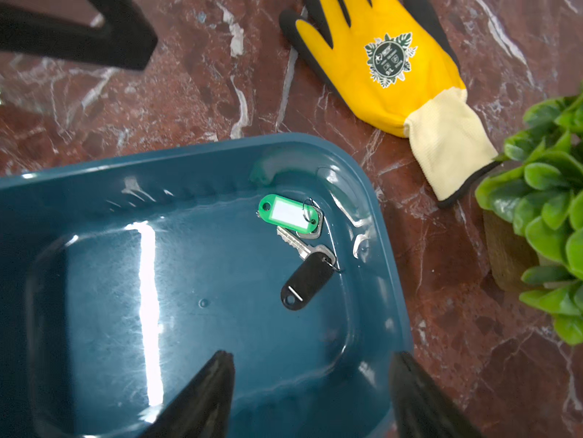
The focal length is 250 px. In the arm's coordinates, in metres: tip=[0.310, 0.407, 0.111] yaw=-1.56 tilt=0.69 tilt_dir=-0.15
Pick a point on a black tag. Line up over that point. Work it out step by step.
Black tag: pixel (307, 281)
Spot straight below the gripper: (295, 319)
Error right in the image ≈ 0.008 m
Error up in the image ≈ 0.027 m
Image right, in the arm's axes = (cos(yaw), sin(yaw)) = (cos(-1.56), sin(-1.56)) = (0.011, -1.000)
Image up, in the arm's axes = (-sin(yaw), cos(yaw)) = (1.000, 0.011)
Move = error right · image right + error up · image up = 0.008 · (0.011, -1.000) + 0.027 · (1.000, 0.011) = (0.027, -0.008) m
Goal = tip + move = (0.310, 0.407) + (0.027, -0.008) = (0.337, 0.399) m
Distance to move = √(0.027² + (-0.008)²) = 0.028 m
Lined up already (within 0.02 m)? 0.028 ≥ 0.02, so no
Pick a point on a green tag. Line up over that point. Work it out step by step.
Green tag: pixel (290, 214)
Spot straight below the gripper: (295, 319)
Error right in the image ≈ -0.006 m
Error up in the image ≈ 0.075 m
Image right, in the arm's axes = (cos(yaw), sin(yaw)) = (cos(-1.56), sin(-1.56)) = (0.011, -1.000)
Image up, in the arm's axes = (-sin(yaw), cos(yaw)) = (1.000, 0.011)
Move = error right · image right + error up · image up = -0.006 · (0.011, -1.000) + 0.075 · (1.000, 0.011) = (0.075, 0.007) m
Goal = tip + move = (0.310, 0.407) + (0.075, 0.007) = (0.385, 0.414) m
Distance to move = √(0.075² + 0.007²) = 0.075 m
Lined up already (within 0.02 m)? 0.075 ≥ 0.02, so no
